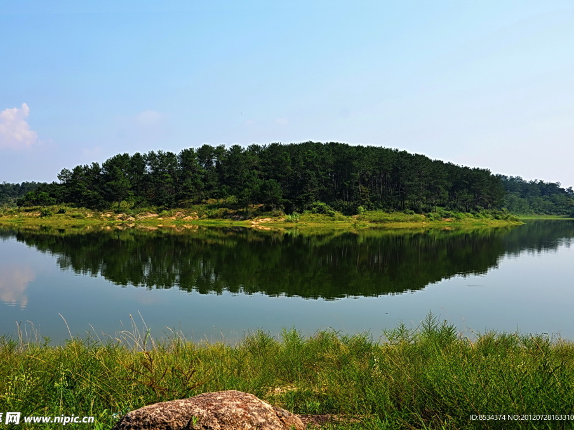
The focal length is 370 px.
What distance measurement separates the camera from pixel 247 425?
366 centimetres

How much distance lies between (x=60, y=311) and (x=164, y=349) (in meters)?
11.3

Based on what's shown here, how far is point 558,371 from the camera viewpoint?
539 cm

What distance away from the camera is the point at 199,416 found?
11.8 ft

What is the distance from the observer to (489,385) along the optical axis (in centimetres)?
453

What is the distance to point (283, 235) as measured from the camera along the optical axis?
2244 inches

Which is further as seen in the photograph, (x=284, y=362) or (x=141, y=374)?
(x=284, y=362)

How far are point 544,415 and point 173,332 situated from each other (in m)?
12.2

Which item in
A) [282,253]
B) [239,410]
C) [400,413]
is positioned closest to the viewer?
[239,410]

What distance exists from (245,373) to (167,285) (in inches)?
632

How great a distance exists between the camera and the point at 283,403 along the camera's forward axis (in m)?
6.20

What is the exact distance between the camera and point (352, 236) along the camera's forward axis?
56.1 meters

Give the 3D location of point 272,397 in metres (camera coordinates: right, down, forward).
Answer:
(-0.25, 3.20, 6.45)

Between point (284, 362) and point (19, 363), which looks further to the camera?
point (284, 362)

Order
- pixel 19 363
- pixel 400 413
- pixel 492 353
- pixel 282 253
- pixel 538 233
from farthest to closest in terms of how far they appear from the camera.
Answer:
1. pixel 538 233
2. pixel 282 253
3. pixel 492 353
4. pixel 19 363
5. pixel 400 413

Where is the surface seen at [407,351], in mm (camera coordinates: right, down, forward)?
(2753, 3108, 8441)

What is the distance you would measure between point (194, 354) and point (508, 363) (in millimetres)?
5705

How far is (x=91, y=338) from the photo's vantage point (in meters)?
12.4

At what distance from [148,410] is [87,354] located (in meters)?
4.58

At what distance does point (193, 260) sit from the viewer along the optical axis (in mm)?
30972

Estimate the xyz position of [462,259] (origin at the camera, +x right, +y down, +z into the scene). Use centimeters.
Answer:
(1695, 429, 3583)

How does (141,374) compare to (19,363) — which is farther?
(19,363)

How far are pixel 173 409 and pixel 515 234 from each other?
78866 mm
